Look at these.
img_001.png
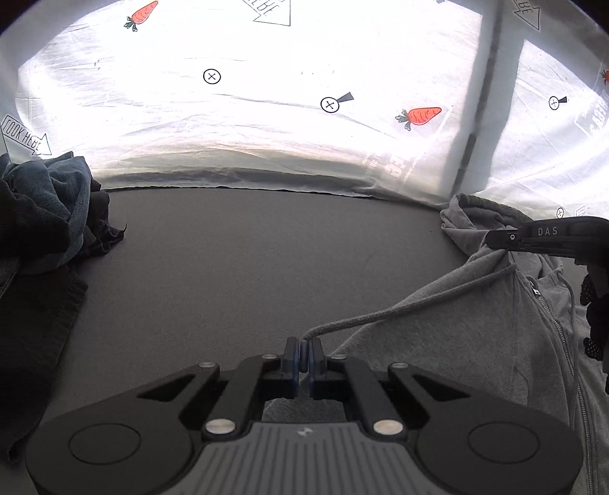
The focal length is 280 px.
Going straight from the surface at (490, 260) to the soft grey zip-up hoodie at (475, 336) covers 7.5 centimeters.
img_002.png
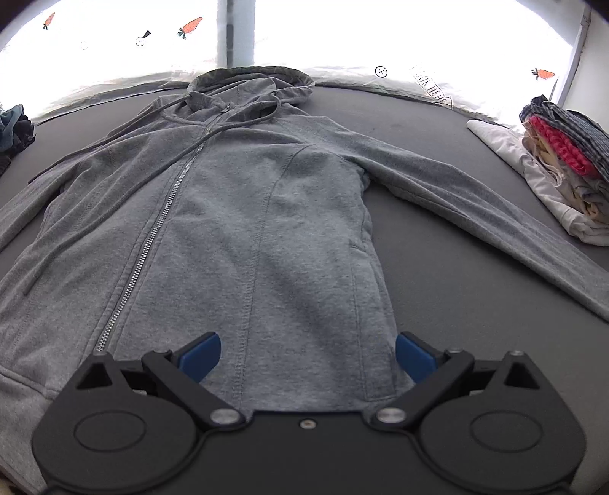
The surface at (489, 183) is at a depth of 33.6 centimeters.
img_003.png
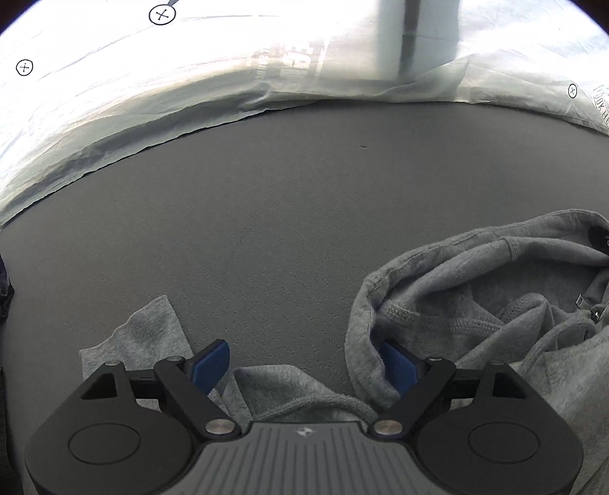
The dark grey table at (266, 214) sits 21.3 centimeters from the camera.
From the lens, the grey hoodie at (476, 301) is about 15.3 centimeters away.
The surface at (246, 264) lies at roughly 19.7 centimeters from the camera.
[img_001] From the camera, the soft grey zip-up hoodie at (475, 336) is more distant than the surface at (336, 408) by 3.3 centimeters.
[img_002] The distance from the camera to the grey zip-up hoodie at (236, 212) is 23.6 centimeters.
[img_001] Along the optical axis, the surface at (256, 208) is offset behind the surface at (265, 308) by 7.4 centimeters.
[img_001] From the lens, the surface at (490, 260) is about 20.3 centimeters away.
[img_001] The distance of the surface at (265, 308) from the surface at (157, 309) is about 8.4 centimeters.
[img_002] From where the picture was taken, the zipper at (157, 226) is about 21.8 centimeters away.
